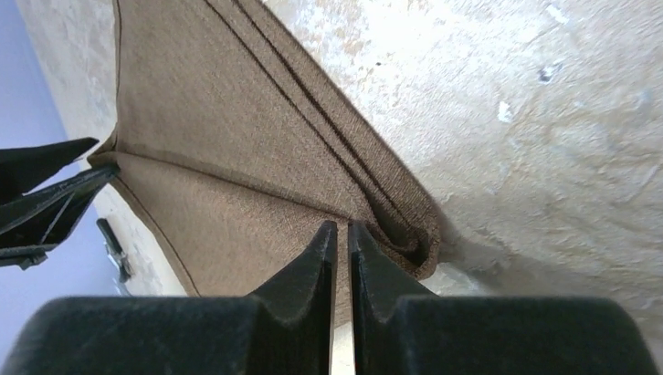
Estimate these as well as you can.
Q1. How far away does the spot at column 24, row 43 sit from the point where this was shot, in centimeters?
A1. I'd estimate 55.5 centimeters.

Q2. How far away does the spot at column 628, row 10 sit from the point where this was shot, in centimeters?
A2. I'd estimate 7.7 centimeters.

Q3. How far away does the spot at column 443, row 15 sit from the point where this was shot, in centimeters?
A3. I'd estimate 10.6 centimeters.

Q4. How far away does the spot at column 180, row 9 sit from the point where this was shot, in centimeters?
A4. I'd estimate 20.5 centimeters.

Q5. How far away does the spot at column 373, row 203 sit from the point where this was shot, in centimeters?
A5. I'd estimate 14.8 centimeters.

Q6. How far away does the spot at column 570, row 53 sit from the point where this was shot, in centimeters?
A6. I'd estimate 8.7 centimeters.

